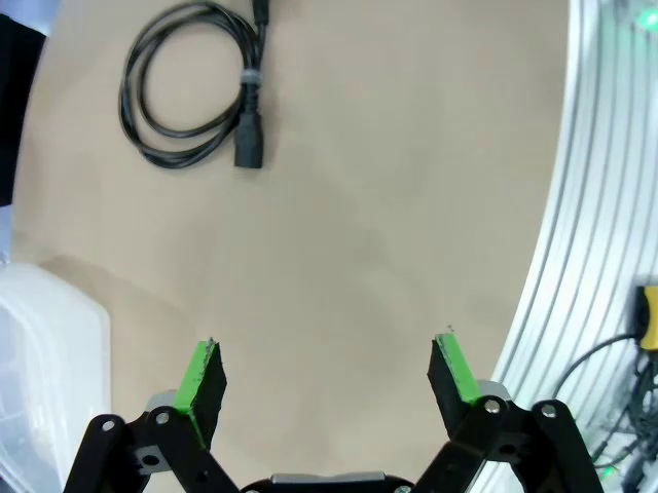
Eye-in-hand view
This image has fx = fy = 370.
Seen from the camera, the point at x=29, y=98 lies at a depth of 35 centimetres.
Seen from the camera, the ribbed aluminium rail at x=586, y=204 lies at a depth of 38 centimetres.
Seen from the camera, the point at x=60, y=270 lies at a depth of 36 centimetres.
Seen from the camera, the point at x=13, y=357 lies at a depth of 37 centimetres.
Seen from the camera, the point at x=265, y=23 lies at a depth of 28 centimetres.
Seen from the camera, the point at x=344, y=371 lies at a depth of 31 centimetres.
